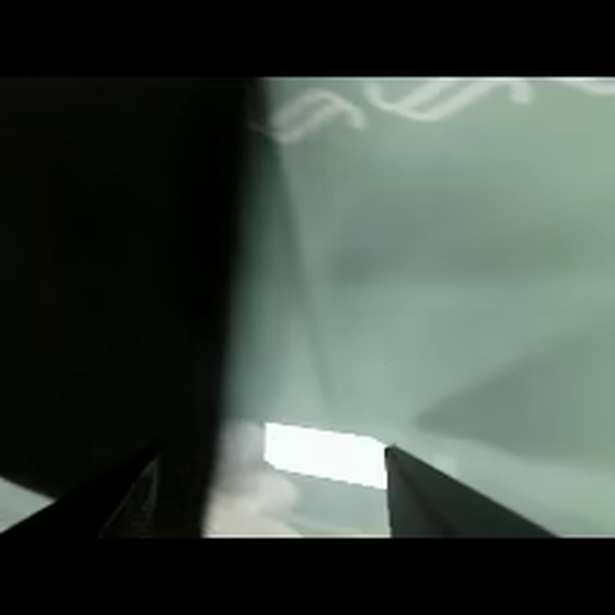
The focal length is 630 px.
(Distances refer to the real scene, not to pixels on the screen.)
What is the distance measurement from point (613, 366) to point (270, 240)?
8.9 centimetres

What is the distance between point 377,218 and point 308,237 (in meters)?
0.022

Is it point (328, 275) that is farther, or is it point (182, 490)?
point (182, 490)

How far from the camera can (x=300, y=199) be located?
16.3 centimetres

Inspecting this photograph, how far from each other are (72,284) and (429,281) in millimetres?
136

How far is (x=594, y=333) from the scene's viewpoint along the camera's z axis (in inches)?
5.33

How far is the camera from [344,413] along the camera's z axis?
0.615 ft

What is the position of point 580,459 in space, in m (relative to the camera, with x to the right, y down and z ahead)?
(0.075, 0.028, 0.151)

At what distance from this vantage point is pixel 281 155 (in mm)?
160

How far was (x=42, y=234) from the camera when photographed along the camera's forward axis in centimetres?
22.7

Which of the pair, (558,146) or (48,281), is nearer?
(558,146)

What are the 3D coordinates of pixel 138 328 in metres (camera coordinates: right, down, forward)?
(-0.045, -0.005, 0.221)

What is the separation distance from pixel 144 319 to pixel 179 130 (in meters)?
0.069

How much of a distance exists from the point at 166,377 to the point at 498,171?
0.135m

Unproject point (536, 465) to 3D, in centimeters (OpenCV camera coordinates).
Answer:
(6.8, 3.1, 15.8)

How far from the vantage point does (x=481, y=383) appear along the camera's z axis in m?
0.157

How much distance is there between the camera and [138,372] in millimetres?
233

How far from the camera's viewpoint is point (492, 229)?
136 mm

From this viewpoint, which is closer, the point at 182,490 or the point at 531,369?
the point at 531,369

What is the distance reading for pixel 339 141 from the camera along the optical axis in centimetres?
15.0
